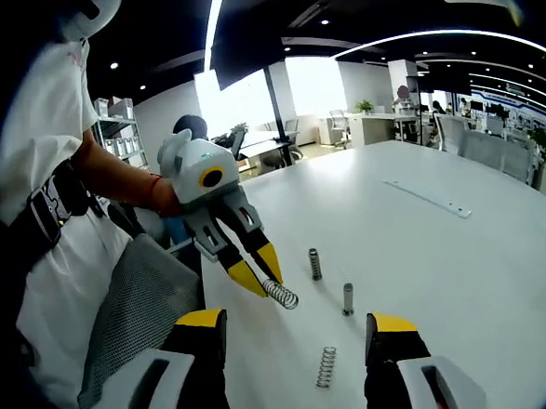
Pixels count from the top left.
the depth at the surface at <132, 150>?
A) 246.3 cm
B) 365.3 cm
A
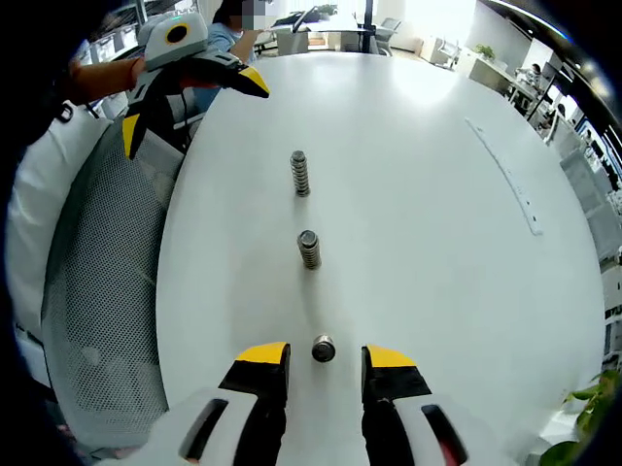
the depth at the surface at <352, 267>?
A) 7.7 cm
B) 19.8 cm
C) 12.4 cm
B
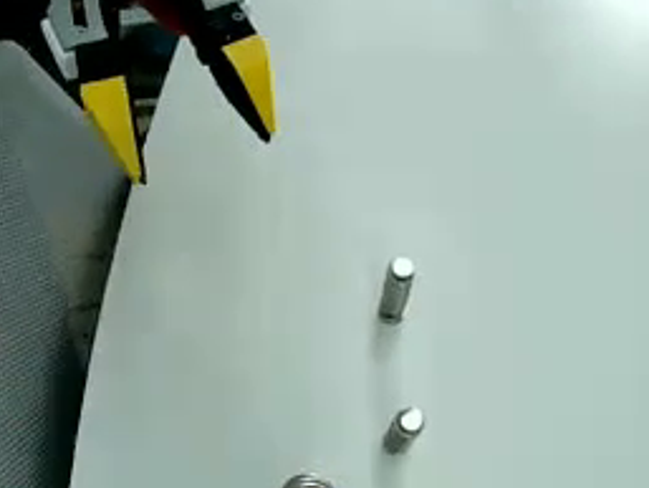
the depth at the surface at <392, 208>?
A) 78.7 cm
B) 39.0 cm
B
